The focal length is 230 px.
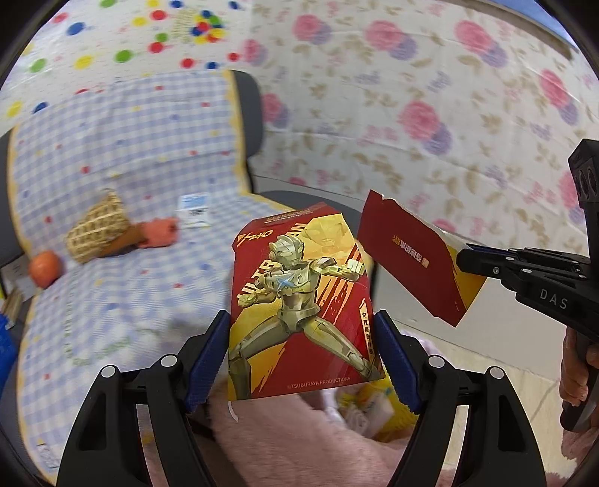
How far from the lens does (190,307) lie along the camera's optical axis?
0.22 meters

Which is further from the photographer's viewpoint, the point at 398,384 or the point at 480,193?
the point at 480,193

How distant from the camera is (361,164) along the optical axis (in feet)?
2.03

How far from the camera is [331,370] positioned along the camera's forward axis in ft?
0.29

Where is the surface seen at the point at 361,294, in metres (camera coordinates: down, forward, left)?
(0.020, 0.115, -0.031)

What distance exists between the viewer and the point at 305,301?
4.36 inches

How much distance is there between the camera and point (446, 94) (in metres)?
0.39

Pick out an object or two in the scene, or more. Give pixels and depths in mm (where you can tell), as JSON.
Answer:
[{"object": "wicker basket", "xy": [99, 226]}, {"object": "apple", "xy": [45, 268]}, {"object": "orange glove", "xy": [157, 233], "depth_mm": 315}, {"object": "chair seat", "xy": [112, 299], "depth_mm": 208}]

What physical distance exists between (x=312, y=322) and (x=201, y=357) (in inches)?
2.03

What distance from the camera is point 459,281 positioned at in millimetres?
158

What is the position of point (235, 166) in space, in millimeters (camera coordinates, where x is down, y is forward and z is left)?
(-220, 528, 163)

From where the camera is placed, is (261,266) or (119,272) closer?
(261,266)

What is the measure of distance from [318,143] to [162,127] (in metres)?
0.46

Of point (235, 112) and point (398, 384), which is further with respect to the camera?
point (235, 112)

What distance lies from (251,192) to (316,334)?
552mm

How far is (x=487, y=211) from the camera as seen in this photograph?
458 millimetres

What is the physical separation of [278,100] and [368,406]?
0.91 meters

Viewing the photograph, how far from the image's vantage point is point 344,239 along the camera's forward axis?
0.14 metres
